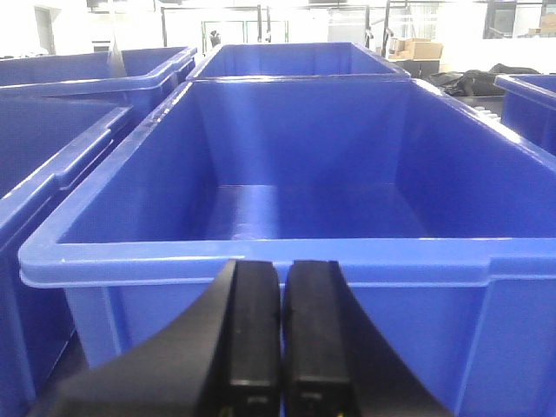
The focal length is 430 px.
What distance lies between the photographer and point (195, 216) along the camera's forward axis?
1.880ft

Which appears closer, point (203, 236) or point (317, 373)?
point (317, 373)

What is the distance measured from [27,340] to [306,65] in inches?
34.24

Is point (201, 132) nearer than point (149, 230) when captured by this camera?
No

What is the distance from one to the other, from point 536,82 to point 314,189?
14.48 inches

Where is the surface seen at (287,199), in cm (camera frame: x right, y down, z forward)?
(3.1, 1.5, 62.8)

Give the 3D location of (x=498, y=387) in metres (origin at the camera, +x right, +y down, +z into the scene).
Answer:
(0.135, 0.115, 0.251)

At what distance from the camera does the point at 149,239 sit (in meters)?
0.379

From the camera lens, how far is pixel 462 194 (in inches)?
17.57

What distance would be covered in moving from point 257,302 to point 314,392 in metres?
0.035

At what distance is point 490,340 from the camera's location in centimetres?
23.6

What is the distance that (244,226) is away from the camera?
55.8 centimetres

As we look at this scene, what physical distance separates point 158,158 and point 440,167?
1.052 feet

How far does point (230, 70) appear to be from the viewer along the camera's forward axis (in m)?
1.003

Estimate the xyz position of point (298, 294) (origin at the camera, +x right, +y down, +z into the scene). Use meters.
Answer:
(0.008, 0.026, 0.106)

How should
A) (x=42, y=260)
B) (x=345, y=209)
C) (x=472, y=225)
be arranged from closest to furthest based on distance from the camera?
(x=42, y=260) → (x=472, y=225) → (x=345, y=209)

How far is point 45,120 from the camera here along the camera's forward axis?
510 mm

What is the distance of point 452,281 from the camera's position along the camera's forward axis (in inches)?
8.21

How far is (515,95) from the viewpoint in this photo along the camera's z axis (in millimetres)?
583

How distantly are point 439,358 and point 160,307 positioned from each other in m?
0.156

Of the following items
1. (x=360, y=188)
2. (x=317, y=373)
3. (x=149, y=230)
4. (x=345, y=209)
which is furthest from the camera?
(x=360, y=188)

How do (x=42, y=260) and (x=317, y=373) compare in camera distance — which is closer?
(x=317, y=373)

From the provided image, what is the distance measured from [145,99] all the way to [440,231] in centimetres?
38.2
